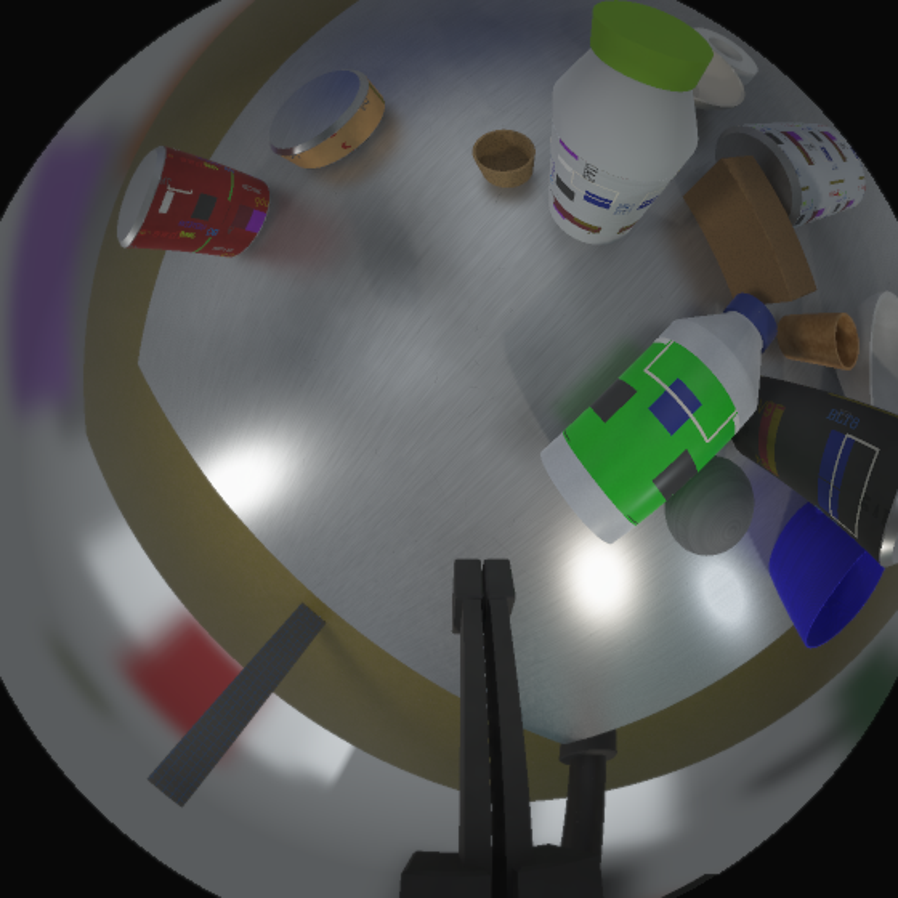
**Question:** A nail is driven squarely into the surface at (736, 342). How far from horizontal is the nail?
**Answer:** 51°

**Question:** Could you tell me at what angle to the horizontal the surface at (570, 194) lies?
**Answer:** 90°

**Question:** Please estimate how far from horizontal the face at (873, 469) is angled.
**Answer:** 90°

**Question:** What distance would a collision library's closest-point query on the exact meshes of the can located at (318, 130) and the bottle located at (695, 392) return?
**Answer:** 22 centimetres

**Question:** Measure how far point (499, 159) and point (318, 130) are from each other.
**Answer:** 12 centimetres

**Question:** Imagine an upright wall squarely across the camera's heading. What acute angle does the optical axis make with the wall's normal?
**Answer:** 67°

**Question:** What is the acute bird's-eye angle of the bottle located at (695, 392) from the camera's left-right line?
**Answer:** 48°

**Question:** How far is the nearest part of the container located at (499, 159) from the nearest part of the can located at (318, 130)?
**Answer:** 8 centimetres

